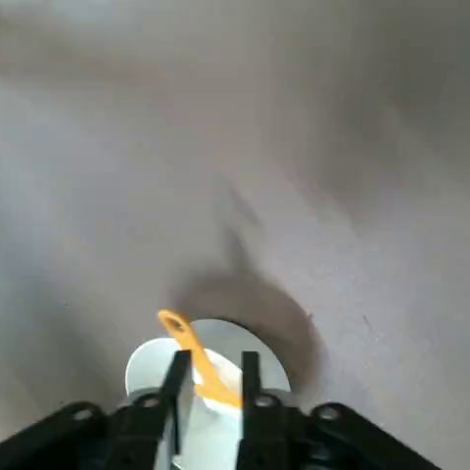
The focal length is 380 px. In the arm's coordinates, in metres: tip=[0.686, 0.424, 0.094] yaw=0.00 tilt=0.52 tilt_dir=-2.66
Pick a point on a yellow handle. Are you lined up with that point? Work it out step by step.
Yellow handle: at (211, 389)
Where the gripper would land: (290, 281)
Offset right in the picture ≈ -0.033 m
Offset up in the picture ≈ -0.060 m
Picture right, in the arm's axes = (cos(yaw), sin(yaw)) = (cos(0.00), sin(0.00)) = (1.000, 0.000)
Picture up, in the arm's axes = (-sin(yaw), cos(yaw)) = (0.000, 1.000)
Move = offset right × picture right + offset up × picture up = -0.033 × (1.000, 0.000) + (-0.060) × (0.000, 1.000) = (-0.033, -0.060) m
Goal = tip + move = (0.686, 0.424) + (-0.033, -0.060) = (0.653, 0.364) m
Distance to move = √((-0.033)² + (-0.060)²) = 0.068 m
Lined up (within 0.02 m)? 0.068 ≥ 0.02, so no
